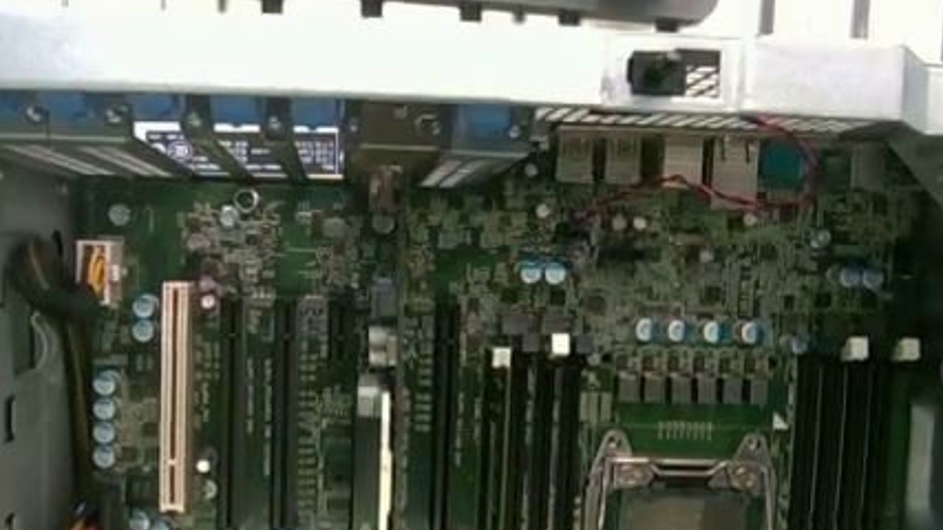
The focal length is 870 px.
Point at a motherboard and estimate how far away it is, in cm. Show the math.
Position in the image: (548, 383)
Edges: (94, 404), (891, 423)
Span in pixels = √((891 - 94)² + (423 - 404)²) = 797 px
Physical span ≈ 30.9 cm
Depth = focal length × physical span / span in pixels = 870 × 30.9 / 797 = 33.7 cm
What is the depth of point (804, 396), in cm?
33.7
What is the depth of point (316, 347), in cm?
33.5
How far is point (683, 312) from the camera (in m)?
0.337
